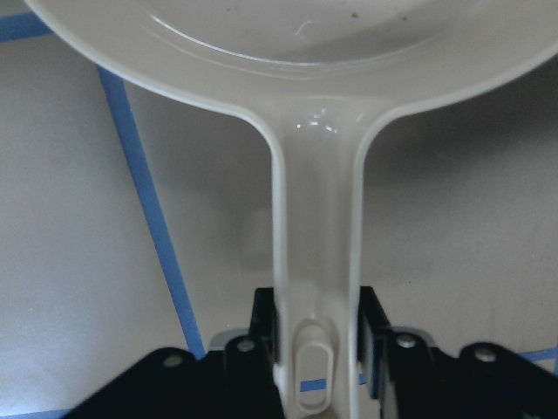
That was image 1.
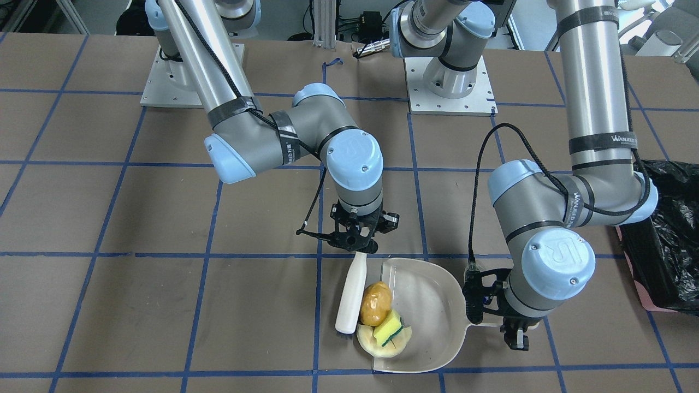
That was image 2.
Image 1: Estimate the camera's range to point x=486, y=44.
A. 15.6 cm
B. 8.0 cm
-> A. 15.6 cm
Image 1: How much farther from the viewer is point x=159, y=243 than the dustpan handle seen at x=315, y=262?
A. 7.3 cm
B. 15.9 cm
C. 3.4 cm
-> A. 7.3 cm
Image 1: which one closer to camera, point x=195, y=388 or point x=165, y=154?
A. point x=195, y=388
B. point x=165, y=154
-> A. point x=195, y=388
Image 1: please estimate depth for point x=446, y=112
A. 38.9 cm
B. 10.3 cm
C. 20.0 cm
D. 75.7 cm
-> C. 20.0 cm
